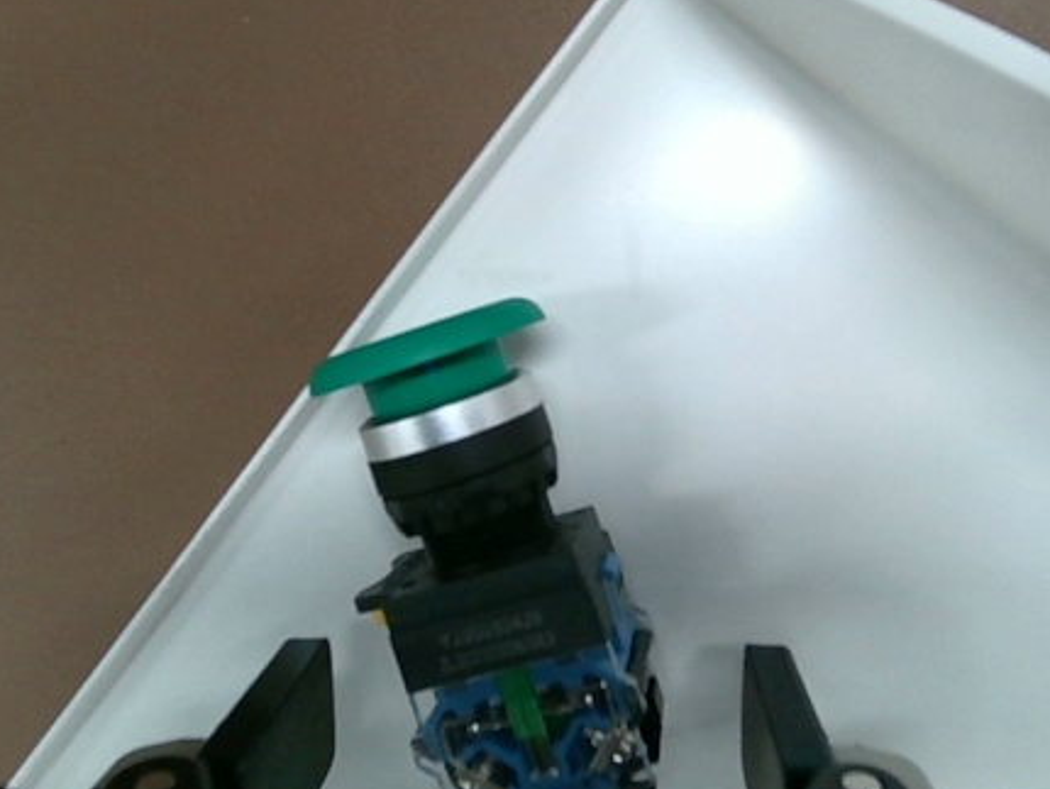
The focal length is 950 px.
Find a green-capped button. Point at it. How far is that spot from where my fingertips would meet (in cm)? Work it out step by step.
Where the fingertips would meet: at (544, 684), depth ≈ 16.4 cm
Green-capped button: at (440, 362), depth ≈ 14.3 cm
Forward = object depth − fingertip depth = 14.3 − 16.4 = -2.1 cm
Right of the fingertips ≈ -1.4 cm
Down from the fingertips ≈ -5.6 cm
Straight-line distance = √(forward² + right² + down²) = √((-2.1)² + (-1.4)² + (-5.6)²) = 6.1 cm
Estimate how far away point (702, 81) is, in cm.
17.7
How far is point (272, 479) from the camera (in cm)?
20.1
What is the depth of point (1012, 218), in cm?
15.7
